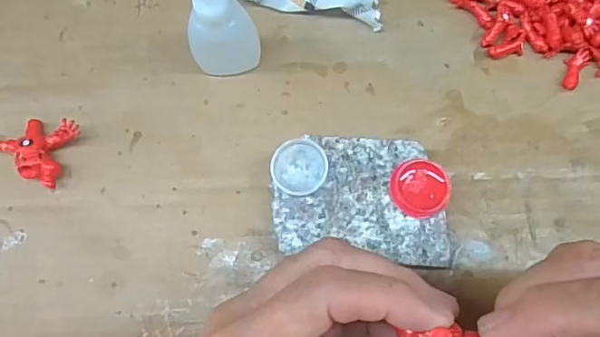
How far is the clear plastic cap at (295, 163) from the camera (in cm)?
25.2
